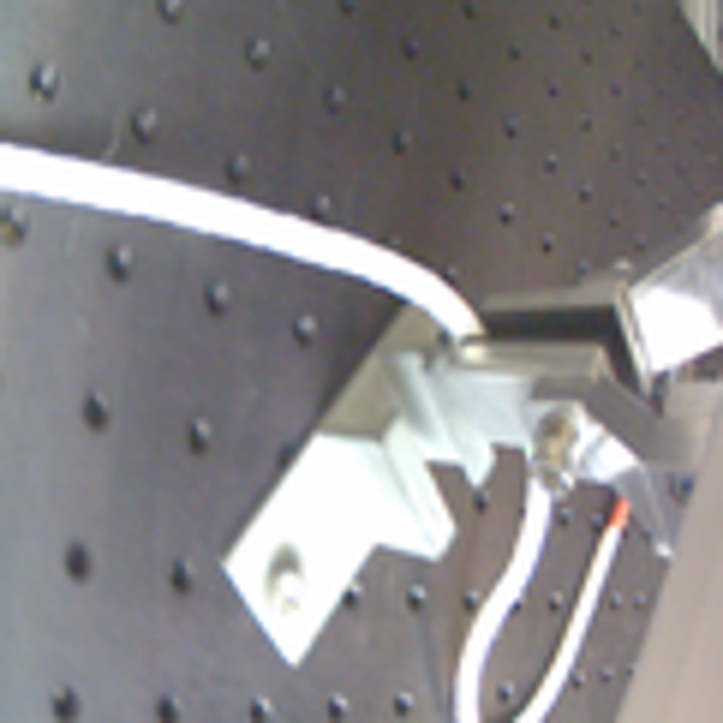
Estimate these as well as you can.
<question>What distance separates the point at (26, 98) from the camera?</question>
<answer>11.6cm.</answer>
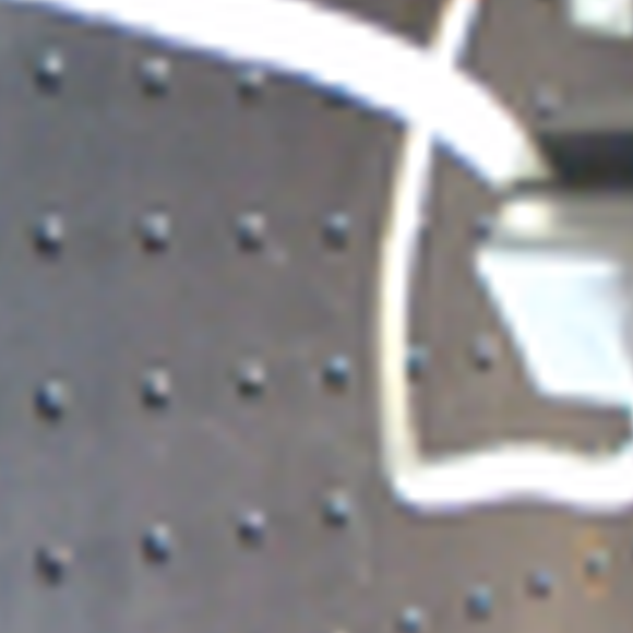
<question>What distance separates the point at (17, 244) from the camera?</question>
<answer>24.1cm.</answer>
